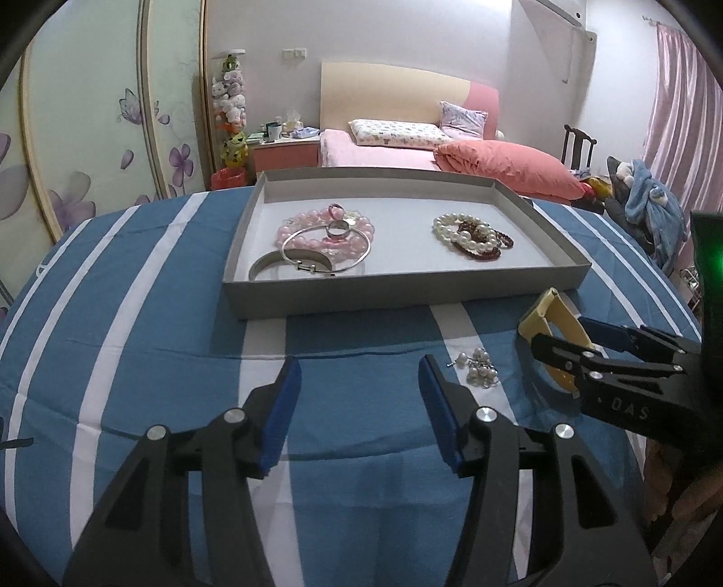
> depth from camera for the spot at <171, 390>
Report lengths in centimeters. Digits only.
13.4
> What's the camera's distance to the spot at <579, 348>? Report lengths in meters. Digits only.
0.121
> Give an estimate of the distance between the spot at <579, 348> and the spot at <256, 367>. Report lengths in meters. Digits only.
0.191
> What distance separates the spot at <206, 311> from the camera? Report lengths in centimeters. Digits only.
18.2
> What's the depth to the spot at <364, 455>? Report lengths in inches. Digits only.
4.8
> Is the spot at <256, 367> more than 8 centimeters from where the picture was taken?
Yes.
